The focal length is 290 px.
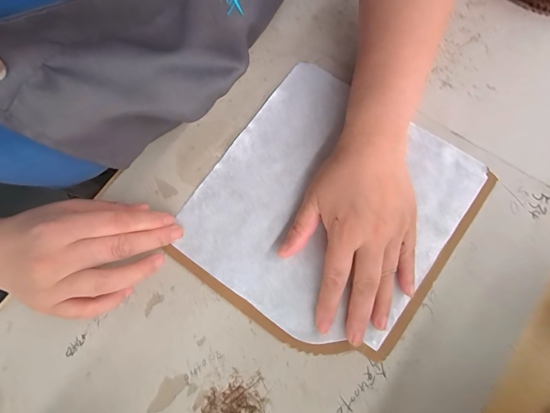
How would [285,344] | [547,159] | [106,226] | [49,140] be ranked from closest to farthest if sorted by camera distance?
[49,140], [106,226], [285,344], [547,159]

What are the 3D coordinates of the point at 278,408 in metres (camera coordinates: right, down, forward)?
(0.003, 0.162, 0.235)

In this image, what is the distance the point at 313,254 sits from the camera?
25.9cm

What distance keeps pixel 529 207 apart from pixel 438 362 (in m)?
0.164

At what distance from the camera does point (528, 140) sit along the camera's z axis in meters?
0.280

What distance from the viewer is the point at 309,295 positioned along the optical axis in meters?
0.252

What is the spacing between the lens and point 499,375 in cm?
23.3

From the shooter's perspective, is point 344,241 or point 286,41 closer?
point 344,241

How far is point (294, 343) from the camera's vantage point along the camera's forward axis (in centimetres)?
24.4

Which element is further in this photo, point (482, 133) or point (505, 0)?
point (505, 0)

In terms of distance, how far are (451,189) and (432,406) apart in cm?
18.3

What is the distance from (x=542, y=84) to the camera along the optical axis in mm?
293

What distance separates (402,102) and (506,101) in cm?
14.4

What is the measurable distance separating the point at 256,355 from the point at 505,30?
414mm

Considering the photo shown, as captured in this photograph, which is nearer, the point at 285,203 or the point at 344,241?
the point at 344,241

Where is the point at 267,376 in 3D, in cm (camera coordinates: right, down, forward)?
(-0.6, 14.0, 24.0)

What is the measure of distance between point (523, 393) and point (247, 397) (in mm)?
218

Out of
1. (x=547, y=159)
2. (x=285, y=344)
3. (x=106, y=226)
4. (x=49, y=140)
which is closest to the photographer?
(x=49, y=140)

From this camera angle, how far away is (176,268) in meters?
0.261

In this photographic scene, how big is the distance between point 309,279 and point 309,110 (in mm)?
164

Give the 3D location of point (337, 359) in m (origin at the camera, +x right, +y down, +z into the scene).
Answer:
(0.052, 0.127, 0.242)

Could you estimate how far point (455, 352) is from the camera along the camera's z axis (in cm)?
23.9

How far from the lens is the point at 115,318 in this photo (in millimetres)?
253
